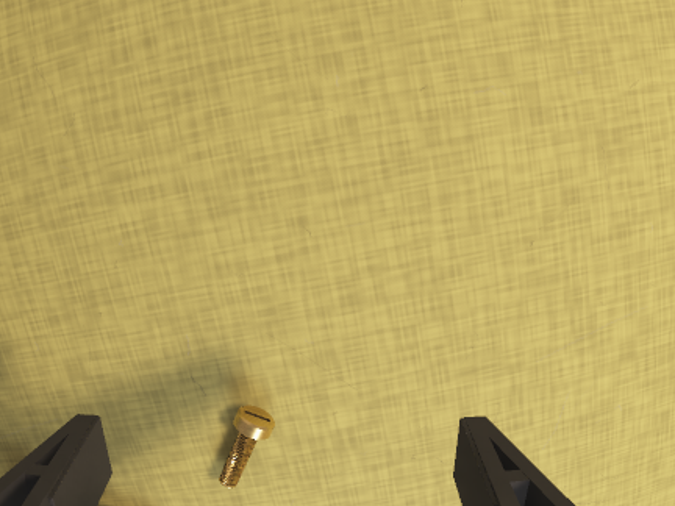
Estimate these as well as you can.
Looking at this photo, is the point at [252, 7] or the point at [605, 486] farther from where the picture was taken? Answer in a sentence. It's the point at [605, 486].
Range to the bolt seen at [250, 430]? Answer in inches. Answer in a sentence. I'd estimate 8.4 inches.
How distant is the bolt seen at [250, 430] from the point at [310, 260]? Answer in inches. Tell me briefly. ~2.6 inches
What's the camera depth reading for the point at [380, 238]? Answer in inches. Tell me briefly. Around 8.4 inches.
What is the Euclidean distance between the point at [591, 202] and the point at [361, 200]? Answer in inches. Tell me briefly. 3.5 inches
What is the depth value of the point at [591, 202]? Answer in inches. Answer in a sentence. Its depth is about 8.4 inches.
